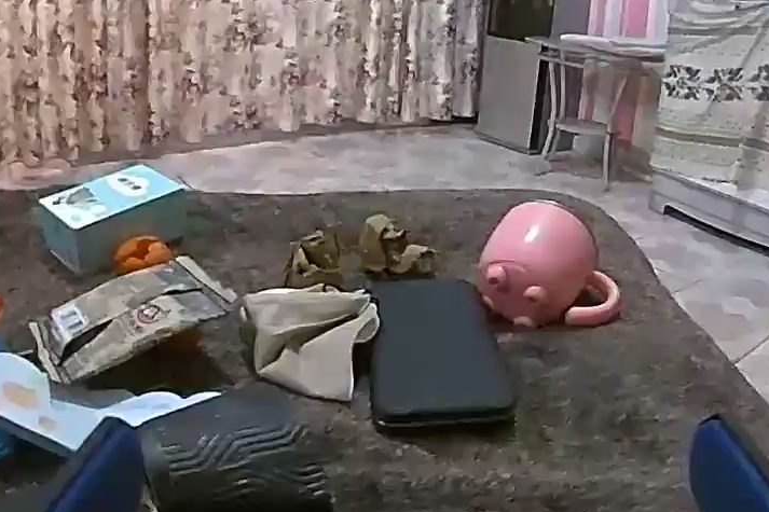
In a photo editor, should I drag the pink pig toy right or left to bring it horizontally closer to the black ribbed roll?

left

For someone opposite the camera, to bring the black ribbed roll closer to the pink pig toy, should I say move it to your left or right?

left

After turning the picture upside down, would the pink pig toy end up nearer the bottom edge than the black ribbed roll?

yes

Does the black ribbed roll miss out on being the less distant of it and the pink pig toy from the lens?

no

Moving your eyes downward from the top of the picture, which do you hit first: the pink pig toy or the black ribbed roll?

the pink pig toy

